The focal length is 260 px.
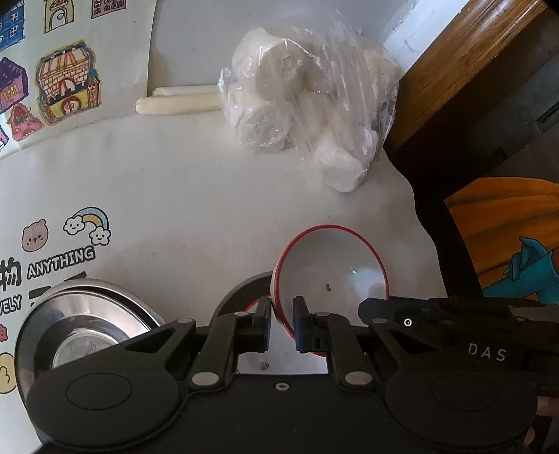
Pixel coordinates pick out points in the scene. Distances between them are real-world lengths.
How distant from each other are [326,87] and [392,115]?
0.341 ft

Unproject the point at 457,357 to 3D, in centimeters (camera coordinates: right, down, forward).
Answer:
(5.3, 3.6, 6.0)

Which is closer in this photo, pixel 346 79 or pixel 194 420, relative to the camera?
pixel 194 420

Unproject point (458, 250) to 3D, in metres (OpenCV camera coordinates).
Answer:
(0.438, 0.028, 0.538)

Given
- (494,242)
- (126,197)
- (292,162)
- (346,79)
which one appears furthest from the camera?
(494,242)

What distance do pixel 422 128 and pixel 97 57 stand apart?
0.448 metres

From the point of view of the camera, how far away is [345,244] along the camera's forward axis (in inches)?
7.22

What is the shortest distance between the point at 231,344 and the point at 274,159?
0.876 ft

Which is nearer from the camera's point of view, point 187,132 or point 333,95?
point 333,95

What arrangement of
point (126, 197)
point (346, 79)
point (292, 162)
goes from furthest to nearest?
point (292, 162) → point (126, 197) → point (346, 79)

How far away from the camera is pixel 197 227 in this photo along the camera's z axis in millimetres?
251

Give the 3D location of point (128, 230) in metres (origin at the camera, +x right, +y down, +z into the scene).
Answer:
(-0.150, -0.009, 0.225)

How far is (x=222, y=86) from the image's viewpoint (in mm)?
241

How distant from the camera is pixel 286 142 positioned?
30.2 cm

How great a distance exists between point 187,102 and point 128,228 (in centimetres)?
17.0

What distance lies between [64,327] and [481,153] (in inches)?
28.40

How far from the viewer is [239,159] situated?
0.294m

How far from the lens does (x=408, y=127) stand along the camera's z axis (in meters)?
0.353

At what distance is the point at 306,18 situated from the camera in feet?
0.727

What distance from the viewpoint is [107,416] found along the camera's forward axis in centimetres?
3.7

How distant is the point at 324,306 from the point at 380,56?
0.281m

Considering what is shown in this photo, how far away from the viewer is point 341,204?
32.0cm

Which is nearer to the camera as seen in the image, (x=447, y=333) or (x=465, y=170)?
(x=447, y=333)
